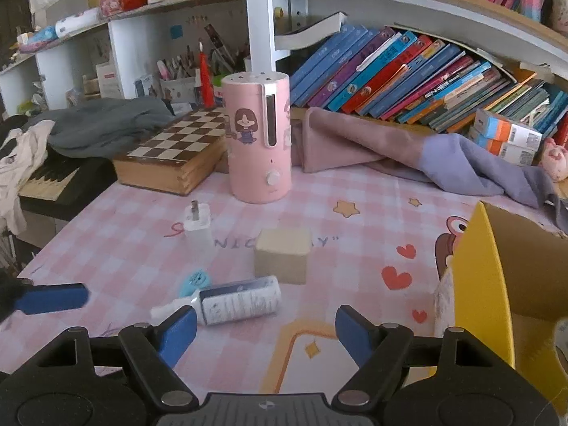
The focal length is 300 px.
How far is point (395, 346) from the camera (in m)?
0.080
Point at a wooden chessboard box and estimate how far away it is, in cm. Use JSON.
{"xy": [177, 159], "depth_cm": 41.2}
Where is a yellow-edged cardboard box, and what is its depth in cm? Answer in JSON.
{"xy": [520, 284], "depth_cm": 21.7}
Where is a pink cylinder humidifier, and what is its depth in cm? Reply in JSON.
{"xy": [255, 99], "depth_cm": 30.7}
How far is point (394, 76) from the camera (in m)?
0.469
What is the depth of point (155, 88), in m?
0.745
